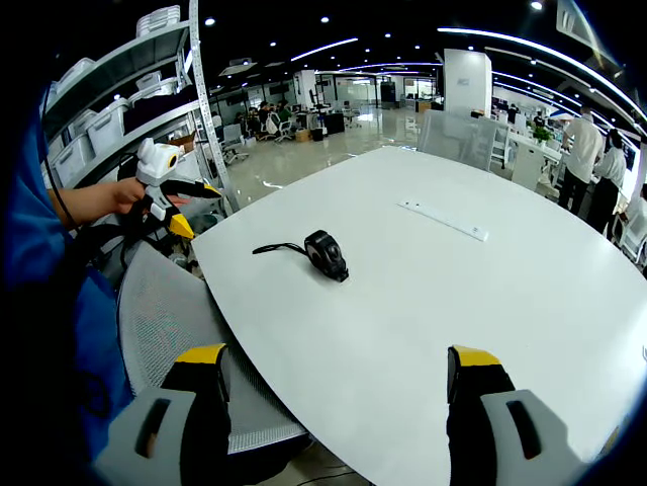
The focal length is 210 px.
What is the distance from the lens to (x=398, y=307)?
374 mm

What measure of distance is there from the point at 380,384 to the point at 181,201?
49.0 centimetres

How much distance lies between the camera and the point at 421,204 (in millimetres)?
624

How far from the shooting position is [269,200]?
0.768 meters

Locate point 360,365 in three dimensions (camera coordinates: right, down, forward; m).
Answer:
(0.047, 0.185, 0.303)

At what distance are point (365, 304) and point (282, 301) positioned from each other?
165 millimetres

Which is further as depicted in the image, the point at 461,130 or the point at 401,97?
the point at 401,97

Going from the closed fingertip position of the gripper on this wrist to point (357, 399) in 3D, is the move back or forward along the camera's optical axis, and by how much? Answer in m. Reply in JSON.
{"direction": "forward", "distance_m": 0.135}

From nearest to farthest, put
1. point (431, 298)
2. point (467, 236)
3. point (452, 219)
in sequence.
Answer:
point (431, 298), point (467, 236), point (452, 219)

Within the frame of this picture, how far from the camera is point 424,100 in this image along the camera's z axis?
4.629 metres

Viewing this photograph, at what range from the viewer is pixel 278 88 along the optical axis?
4.976 meters

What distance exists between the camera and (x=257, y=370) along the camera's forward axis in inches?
12.37

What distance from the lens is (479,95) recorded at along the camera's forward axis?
2993 mm

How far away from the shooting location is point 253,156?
414.9 centimetres

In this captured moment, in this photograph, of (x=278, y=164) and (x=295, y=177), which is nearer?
(x=295, y=177)

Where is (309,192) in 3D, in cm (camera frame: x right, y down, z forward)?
(-7.7, -20.2, 77.0)

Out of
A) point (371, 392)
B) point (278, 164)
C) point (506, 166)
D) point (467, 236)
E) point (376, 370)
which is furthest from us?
point (278, 164)

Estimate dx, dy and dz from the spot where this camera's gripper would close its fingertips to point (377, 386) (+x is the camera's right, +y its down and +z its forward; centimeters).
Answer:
(6.7, 14.7, 14.6)

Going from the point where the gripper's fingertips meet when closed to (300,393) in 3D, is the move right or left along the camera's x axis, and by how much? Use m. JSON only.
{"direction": "left", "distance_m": 0.051}

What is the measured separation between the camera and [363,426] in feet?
0.739

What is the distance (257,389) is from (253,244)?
390 millimetres

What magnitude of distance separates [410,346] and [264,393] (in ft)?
0.840

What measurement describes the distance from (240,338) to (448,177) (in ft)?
2.950

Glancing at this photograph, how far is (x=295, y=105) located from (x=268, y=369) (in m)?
5.692

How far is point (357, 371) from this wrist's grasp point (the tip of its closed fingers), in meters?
0.218

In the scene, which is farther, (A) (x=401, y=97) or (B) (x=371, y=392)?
(A) (x=401, y=97)

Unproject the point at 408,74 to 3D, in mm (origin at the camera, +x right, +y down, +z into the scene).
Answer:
(2282, -5074, 4453)
